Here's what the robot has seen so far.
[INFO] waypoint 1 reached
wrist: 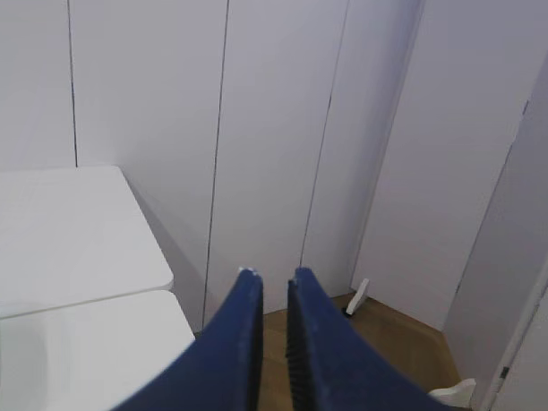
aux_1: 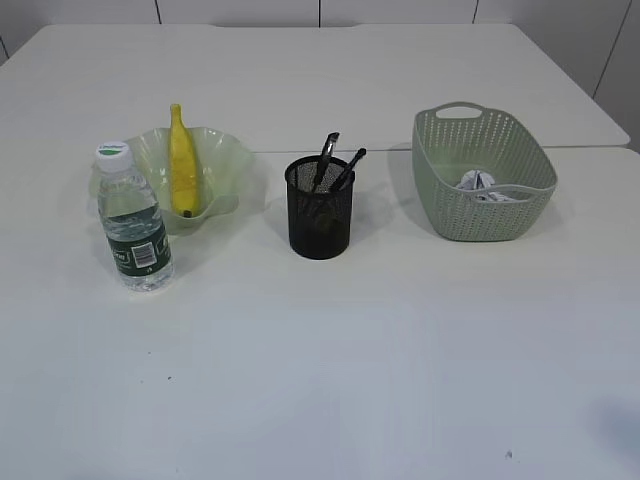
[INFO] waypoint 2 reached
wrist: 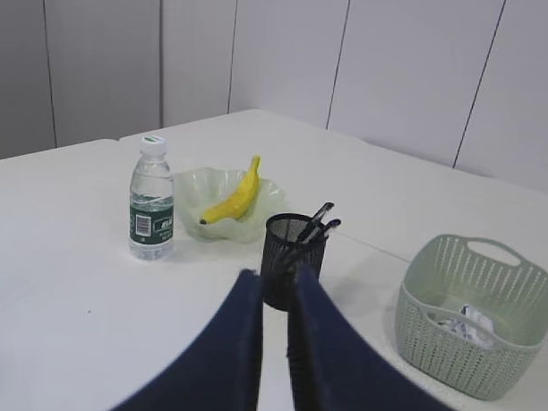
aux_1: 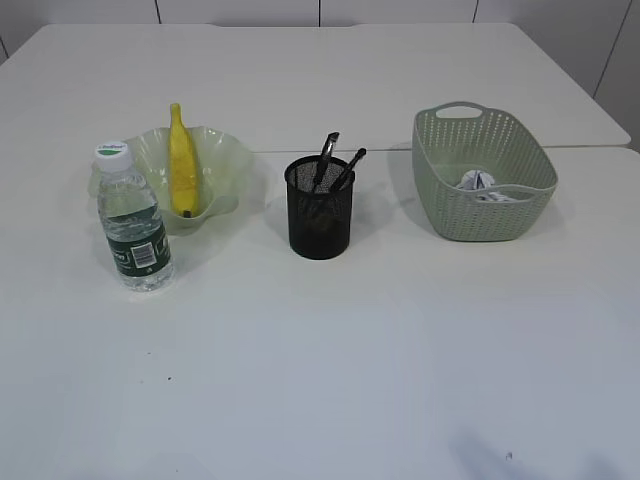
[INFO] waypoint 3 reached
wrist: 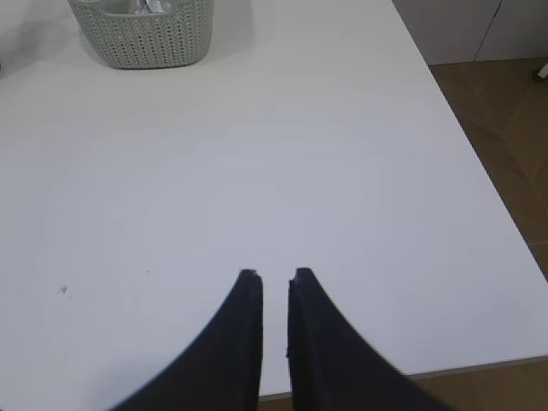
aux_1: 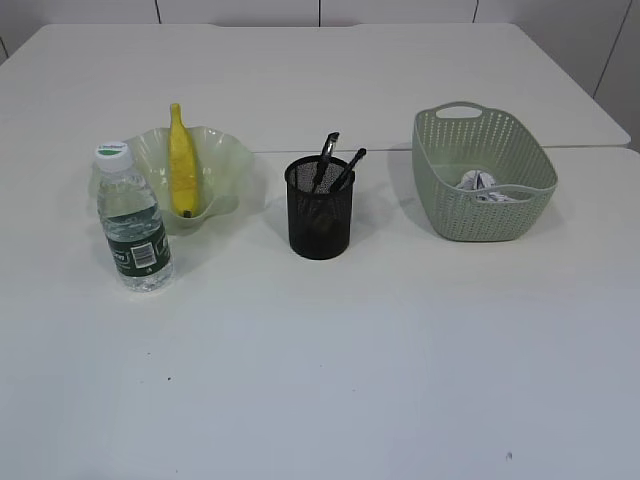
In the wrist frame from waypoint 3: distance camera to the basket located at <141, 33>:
0.46 meters
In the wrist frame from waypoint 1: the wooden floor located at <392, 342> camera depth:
1.64 meters
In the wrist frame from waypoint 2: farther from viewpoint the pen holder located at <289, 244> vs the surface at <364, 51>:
The surface at <364, 51>
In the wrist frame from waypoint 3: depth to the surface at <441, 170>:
0.43 meters
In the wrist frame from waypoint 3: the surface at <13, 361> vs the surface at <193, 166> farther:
The surface at <193, 166>
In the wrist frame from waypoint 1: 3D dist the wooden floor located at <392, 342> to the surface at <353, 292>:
0.32 meters
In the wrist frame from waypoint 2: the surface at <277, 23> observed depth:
1.32 meters
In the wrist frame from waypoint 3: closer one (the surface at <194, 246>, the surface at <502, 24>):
The surface at <194, 246>
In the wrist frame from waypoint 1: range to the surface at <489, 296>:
1.37 meters
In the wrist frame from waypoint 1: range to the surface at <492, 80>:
1.32 meters
